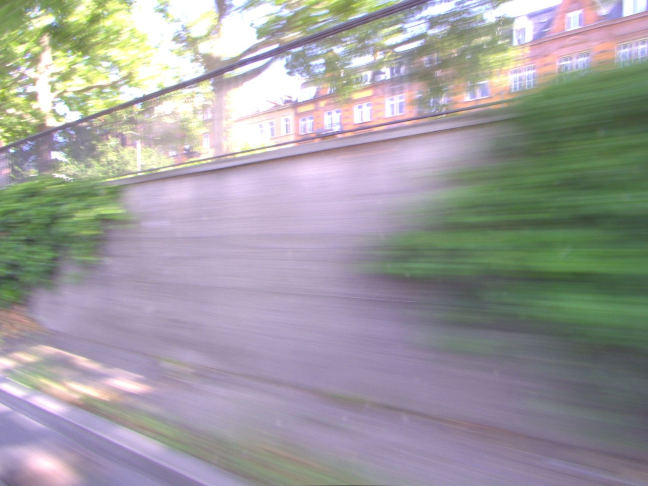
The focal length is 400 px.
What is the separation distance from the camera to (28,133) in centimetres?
729

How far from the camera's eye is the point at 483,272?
271 centimetres

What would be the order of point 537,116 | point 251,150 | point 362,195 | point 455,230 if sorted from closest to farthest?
point 537,116, point 455,230, point 362,195, point 251,150

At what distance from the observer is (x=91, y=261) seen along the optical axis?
5772mm

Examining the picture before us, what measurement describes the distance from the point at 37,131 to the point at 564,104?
8012mm

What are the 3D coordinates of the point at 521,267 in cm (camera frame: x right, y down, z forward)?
(111, 13, 216)

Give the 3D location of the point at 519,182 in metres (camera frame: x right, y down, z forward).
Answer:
(1.17, -0.35, 2.31)

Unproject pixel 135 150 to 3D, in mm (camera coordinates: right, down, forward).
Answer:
(-2464, -1172, 5421)

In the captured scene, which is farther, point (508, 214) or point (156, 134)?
point (156, 134)

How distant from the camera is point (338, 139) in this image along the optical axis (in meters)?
3.35

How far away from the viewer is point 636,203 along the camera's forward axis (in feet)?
6.30

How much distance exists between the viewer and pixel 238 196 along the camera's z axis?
4.11m

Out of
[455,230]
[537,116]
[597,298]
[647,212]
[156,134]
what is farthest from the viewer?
[156,134]

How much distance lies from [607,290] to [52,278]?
23.2 ft

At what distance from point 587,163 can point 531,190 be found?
0.33 metres

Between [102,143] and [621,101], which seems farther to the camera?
[102,143]

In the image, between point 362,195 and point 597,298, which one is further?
point 362,195

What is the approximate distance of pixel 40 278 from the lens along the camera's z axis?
21.8 feet

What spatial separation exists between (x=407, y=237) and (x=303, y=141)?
4.30 feet

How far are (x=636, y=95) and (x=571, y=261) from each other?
2.93 ft

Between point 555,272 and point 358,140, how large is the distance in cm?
176

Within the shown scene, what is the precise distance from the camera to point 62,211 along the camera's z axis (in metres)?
6.00

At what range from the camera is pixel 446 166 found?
2.86m
